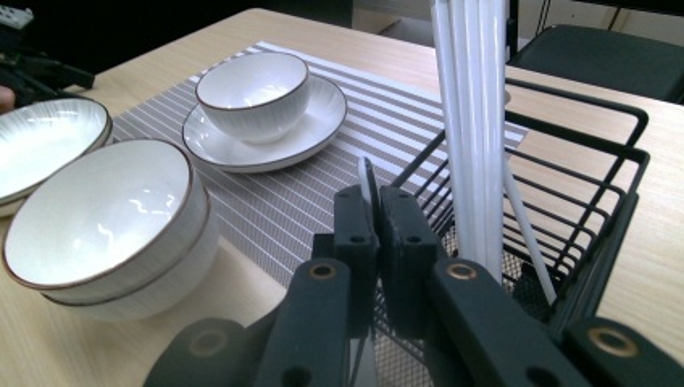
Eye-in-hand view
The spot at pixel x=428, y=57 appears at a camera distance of 51 centimeters.
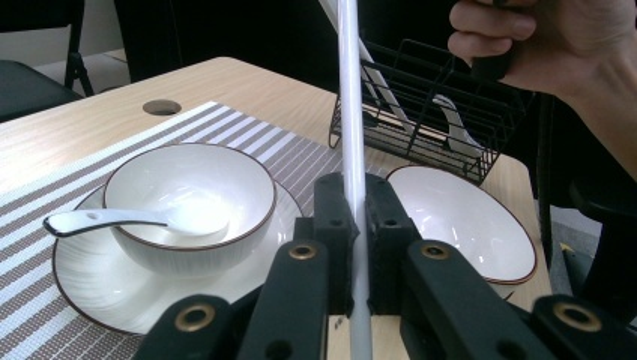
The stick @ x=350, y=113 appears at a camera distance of 10 centimeters.
